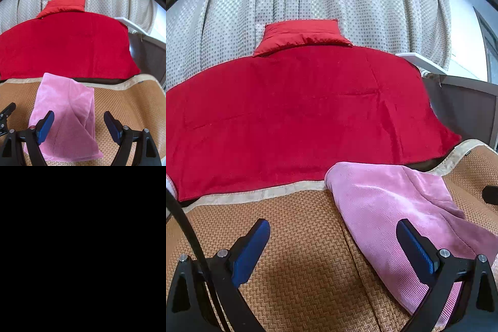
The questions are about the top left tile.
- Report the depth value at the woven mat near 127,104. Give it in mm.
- 344 mm.
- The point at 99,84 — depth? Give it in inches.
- 17.7 in.
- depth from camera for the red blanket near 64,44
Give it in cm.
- 43.9 cm.
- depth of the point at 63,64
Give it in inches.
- 17.5 in.
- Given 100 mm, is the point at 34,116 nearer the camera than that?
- No.
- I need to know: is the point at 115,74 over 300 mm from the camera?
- Yes.
